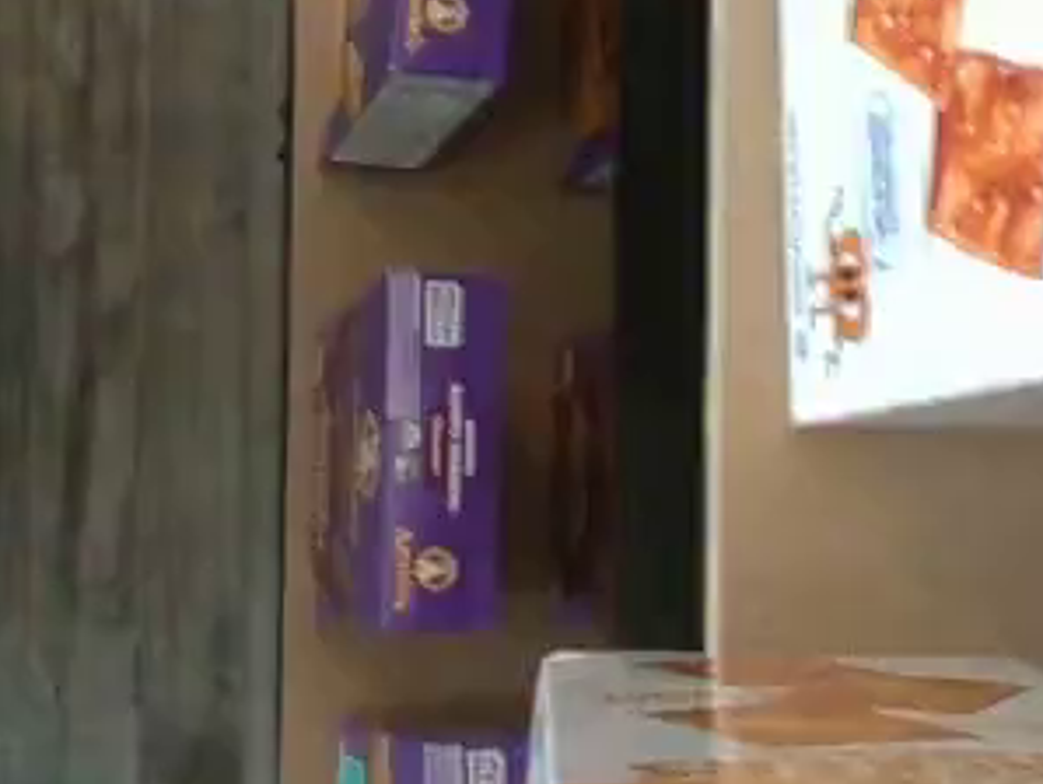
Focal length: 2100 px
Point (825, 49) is 2.6 centimeters above the shelf.
